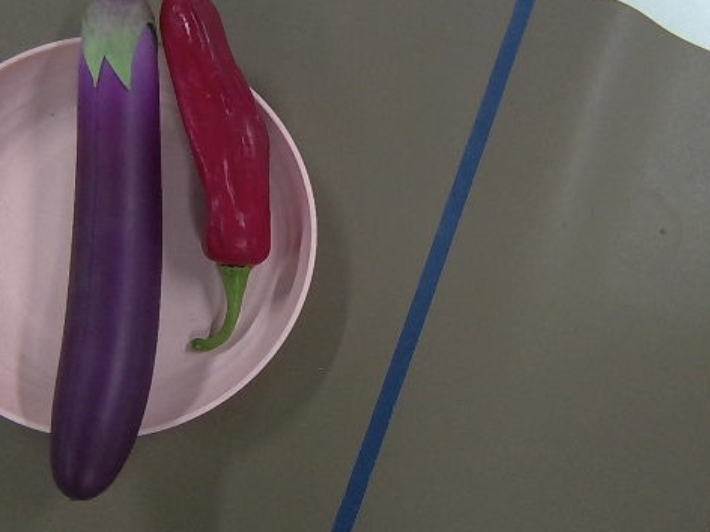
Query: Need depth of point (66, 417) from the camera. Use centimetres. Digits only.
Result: 31.3
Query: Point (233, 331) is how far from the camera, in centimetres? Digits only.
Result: 37.2
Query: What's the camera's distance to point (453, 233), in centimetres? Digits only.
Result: 39.0
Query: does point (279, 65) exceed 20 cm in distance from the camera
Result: yes
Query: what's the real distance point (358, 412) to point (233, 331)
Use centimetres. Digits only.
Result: 8.0
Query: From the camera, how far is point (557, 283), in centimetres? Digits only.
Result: 39.1
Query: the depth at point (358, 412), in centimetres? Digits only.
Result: 37.9
